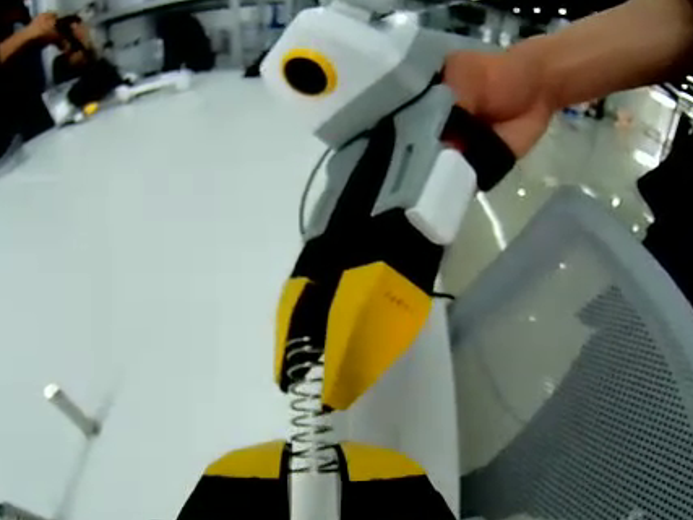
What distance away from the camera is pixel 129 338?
0.246 m

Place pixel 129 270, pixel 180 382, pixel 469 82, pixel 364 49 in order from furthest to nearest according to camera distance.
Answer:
pixel 129 270 > pixel 180 382 > pixel 469 82 > pixel 364 49

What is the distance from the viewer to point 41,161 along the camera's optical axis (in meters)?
0.566

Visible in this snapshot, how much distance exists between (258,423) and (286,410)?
21mm

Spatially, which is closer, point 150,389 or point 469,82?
point 469,82

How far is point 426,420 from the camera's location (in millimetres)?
222

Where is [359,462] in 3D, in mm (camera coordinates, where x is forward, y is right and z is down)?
(88, 5, 58)

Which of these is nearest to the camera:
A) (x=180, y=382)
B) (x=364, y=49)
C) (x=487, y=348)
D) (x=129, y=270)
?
(x=364, y=49)

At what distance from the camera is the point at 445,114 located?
12.8cm

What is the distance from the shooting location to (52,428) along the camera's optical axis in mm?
166

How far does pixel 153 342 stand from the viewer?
0.812 ft

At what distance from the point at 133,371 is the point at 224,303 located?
10.1cm

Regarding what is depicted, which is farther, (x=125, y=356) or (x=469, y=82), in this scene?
(x=125, y=356)

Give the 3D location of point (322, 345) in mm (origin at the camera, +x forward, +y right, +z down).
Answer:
(129, -9, 33)

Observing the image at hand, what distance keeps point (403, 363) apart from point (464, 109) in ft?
0.627

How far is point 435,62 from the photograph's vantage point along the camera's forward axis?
0.460 feet

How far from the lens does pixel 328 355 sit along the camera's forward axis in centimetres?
10.9

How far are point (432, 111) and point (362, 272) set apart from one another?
7.4 cm

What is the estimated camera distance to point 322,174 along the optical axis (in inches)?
19.53

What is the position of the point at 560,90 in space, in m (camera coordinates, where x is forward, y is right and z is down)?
(0.169, 0.139, -0.108)

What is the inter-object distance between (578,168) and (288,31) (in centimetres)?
428.0

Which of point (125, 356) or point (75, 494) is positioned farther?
point (125, 356)

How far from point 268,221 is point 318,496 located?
0.978 ft
